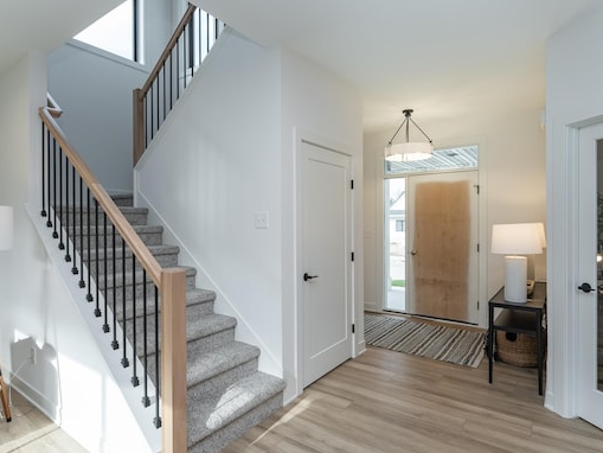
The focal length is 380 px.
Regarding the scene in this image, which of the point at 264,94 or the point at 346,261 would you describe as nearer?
the point at 264,94

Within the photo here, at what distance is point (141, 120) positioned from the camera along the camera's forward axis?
13.2 ft

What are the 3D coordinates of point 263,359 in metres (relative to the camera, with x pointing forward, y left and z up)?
(2.92, 0.30, -1.02)

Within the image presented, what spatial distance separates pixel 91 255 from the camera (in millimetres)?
2880

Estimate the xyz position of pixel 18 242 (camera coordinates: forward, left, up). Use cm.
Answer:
(289, 224, -13)

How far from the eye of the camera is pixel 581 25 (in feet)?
8.50

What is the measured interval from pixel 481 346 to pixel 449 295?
41.7 inches

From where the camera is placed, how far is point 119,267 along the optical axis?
3089 mm

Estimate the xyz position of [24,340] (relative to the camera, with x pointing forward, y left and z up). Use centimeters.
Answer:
(287, 217, -89)

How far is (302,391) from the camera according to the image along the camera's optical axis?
305 cm

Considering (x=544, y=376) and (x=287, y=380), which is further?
(x=544, y=376)

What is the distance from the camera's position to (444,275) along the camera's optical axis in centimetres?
523

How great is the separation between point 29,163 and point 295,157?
6.72 ft

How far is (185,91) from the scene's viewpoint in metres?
3.40

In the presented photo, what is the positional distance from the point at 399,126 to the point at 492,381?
3376 mm

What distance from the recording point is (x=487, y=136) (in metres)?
4.91

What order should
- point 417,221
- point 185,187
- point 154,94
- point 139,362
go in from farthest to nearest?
point 417,221 → point 154,94 → point 185,187 → point 139,362

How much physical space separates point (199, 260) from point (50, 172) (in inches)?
53.8

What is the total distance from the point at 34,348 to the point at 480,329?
4.74 m

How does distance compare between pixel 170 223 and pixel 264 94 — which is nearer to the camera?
pixel 264 94

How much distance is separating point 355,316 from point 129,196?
9.06 feet

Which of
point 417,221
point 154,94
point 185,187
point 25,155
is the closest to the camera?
point 25,155

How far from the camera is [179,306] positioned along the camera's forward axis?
1878mm
